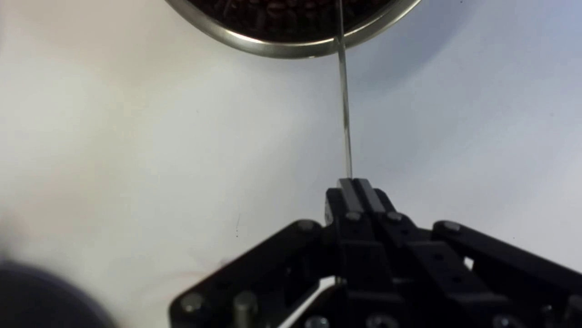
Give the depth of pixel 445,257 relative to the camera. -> 0.100 m
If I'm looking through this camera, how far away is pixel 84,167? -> 0.316 m
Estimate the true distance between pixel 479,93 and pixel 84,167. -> 0.361 m
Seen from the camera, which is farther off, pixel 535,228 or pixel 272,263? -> pixel 535,228
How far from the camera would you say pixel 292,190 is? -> 0.316 m
